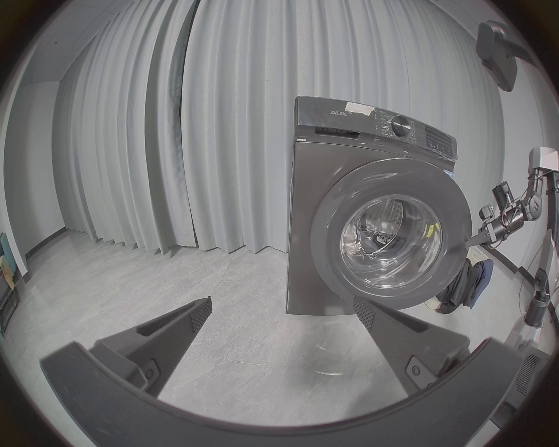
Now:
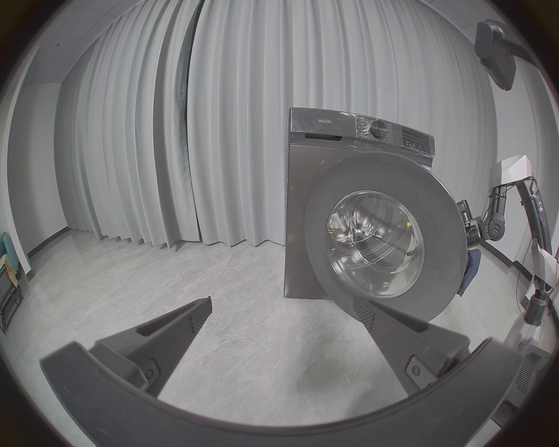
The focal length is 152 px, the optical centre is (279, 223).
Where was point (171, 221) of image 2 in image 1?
[165, 225]
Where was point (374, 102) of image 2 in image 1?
[385, 98]
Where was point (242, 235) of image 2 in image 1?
[241, 240]
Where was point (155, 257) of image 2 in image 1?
[149, 263]
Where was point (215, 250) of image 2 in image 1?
[211, 257]
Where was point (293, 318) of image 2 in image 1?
[296, 337]
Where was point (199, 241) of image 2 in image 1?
[195, 246]
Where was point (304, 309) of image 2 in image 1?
[308, 326]
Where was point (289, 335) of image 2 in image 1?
[291, 357]
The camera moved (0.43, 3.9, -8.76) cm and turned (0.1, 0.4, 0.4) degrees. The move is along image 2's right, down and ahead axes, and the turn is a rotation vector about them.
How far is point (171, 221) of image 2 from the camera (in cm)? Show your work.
In image 1: (165, 225)
Lens distortion: too large to triangulate
Depth ≈ 103.2 cm
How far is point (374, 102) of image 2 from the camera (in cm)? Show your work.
In image 1: (385, 98)
Lens distortion: too large to triangulate
Depth ≈ 76.0 cm
